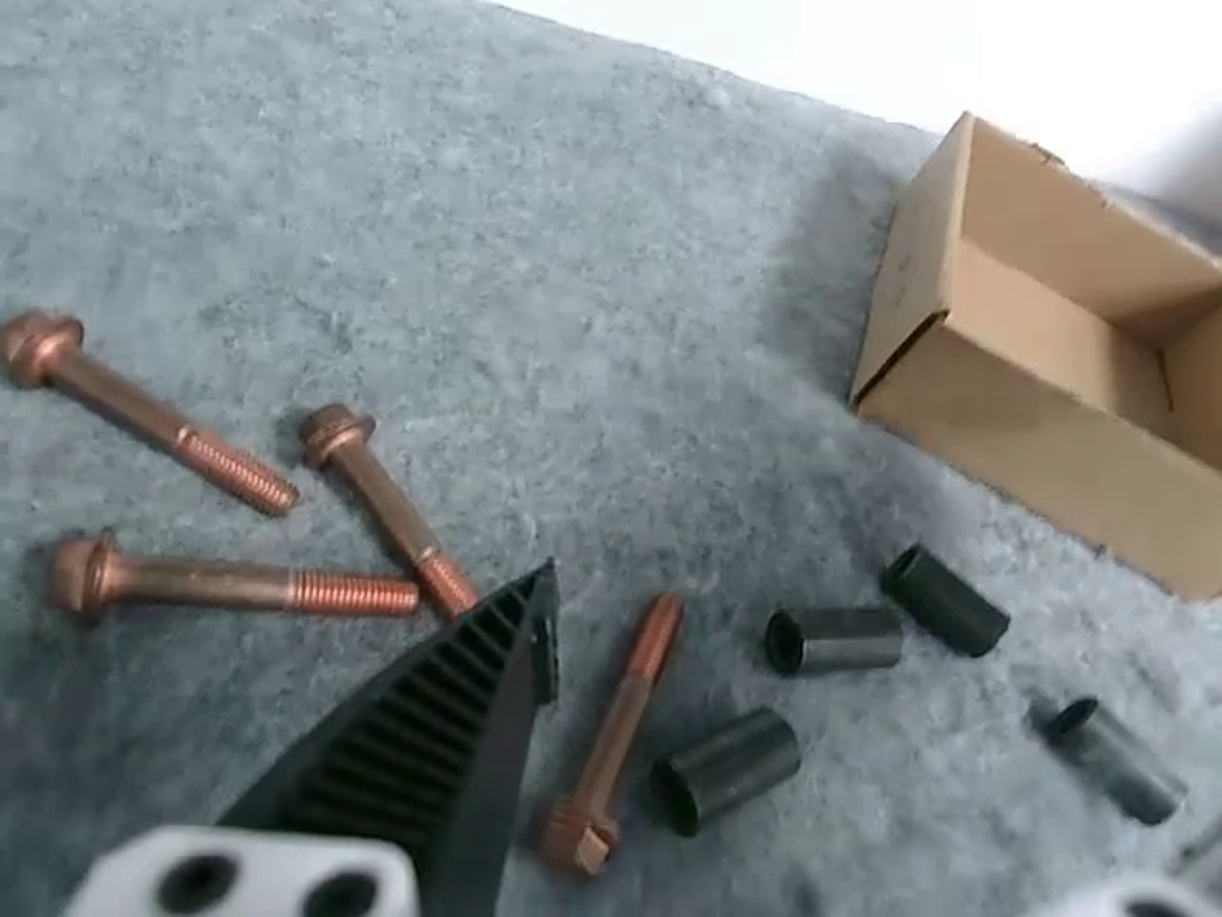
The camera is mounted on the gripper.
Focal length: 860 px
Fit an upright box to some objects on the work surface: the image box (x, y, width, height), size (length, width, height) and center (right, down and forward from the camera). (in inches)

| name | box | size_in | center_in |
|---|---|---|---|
| copper bolt | [50, 533, 368, 90] | [2.9, 0.6, 0.6] | [-3.1, 1.1, 7.5] |
| black cylindrical tube | [653, 709, 149, 128] | [1.3, 0.7, 0.6] | [1.1, 2.9, 8.0] |

